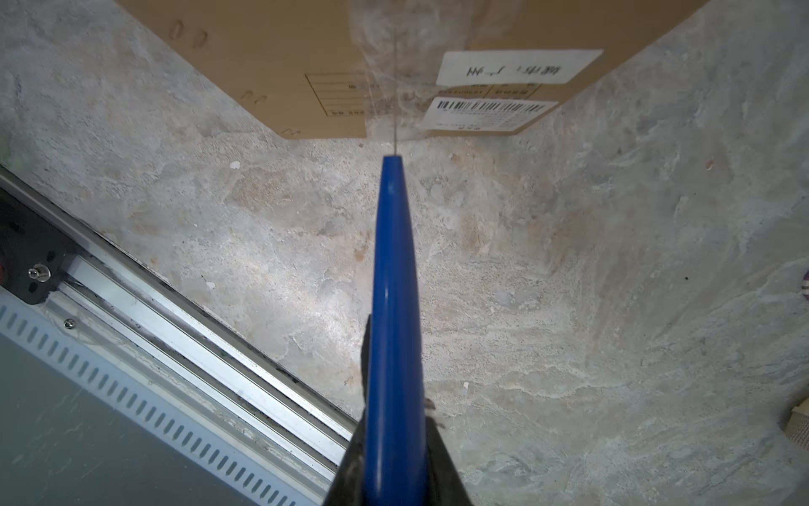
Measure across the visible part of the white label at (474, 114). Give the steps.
Physical span ≈ 8.0 cm
Edge pixels: (425, 113), (537, 116)
Span in pixels = √((537 − 425)² + (116 − 113)²) = 112 px
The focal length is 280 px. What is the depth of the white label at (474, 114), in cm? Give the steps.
Distance from the camera = focal length × physical span / span in pixels = 280 × 8.0 / 112 = 20.0 cm
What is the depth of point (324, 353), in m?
0.293
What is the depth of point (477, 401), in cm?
30.4
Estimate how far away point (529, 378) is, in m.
0.301
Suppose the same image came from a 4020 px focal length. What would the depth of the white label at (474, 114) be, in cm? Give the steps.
Distance from the camera = focal length × physical span / span in pixels = 4020 × 8.0 / 112 = 287.1 cm
